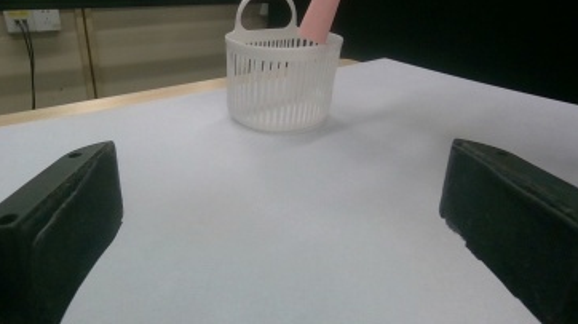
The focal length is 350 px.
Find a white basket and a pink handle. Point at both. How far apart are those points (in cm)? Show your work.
White basket: at (281, 66), depth: about 33.6 cm
Pink handle: at (320, 16), depth: about 34.6 cm
Gap in the image plane: about 6.5 cm
Depth gap = 34.6 - 33.6 = 1.0 cm
Distance = sqrt(gap in the image plane^2 + depth gap^2) = sqrt(6.5^2 + 1.0^2) = 6.6 cm
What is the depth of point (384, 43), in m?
1.214
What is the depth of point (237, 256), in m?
0.220
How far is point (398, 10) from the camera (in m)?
1.137
